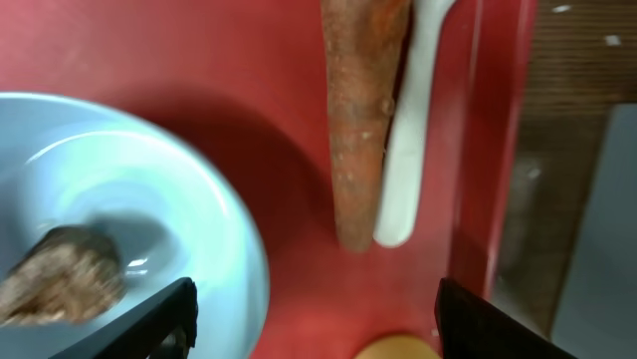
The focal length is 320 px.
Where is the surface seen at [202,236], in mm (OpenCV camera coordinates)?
(-49, 24, 137)

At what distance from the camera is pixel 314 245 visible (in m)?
0.158

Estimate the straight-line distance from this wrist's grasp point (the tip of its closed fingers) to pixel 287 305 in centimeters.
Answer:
7.8

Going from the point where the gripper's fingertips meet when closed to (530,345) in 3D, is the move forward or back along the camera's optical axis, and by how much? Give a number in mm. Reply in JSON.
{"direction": "back", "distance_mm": 37}

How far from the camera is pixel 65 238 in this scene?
0.119m

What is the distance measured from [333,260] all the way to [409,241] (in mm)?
41

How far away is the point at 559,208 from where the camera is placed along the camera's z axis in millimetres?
183

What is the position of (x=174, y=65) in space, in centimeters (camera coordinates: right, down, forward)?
(-5.5, -4.4, 12.3)

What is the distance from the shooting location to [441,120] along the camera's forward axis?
149 mm

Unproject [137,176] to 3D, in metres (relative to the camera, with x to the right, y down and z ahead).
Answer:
(-0.071, -0.002, 0.126)

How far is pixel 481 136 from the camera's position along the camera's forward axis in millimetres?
149

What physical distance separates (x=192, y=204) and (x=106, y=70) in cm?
6.0

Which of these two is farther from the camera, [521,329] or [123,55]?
[123,55]

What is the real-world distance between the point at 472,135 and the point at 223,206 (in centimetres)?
11.8

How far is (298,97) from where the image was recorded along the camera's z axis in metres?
0.135

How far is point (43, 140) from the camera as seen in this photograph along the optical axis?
113 millimetres

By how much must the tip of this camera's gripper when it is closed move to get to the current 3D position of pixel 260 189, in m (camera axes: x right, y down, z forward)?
(-0.025, -0.029, 0.049)

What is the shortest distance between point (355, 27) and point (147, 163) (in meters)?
0.092

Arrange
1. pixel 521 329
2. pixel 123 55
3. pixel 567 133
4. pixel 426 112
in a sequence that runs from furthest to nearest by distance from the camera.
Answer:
pixel 567 133, pixel 426 112, pixel 123 55, pixel 521 329

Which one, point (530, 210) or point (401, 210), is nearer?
point (401, 210)

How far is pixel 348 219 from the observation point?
0.141 meters

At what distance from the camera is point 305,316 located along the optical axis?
0.170 metres

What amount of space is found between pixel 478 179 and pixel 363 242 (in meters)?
0.063

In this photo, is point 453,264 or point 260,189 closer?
point 260,189

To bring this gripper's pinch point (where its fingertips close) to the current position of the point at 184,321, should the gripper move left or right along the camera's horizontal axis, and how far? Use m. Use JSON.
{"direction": "left", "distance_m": 0.036}

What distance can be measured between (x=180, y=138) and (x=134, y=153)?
0.018 m

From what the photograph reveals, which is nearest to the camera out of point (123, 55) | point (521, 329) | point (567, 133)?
point (521, 329)
